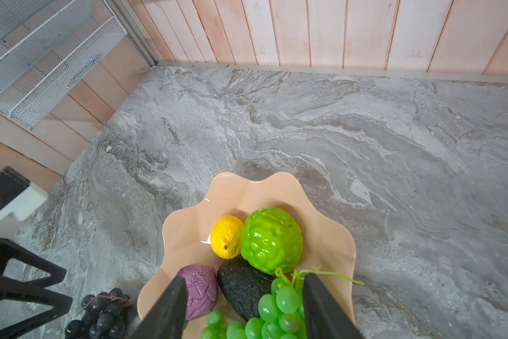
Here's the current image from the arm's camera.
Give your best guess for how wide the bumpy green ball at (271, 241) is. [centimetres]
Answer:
It's about 7.0 centimetres across.
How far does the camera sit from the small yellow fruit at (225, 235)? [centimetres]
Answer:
Approximately 27.2 centimetres.
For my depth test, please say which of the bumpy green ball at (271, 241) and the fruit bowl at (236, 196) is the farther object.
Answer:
It's the fruit bowl.
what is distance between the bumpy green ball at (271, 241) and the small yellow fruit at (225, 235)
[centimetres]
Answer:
My estimate is 6.7 centimetres.
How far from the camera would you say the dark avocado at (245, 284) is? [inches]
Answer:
9.5 inches.
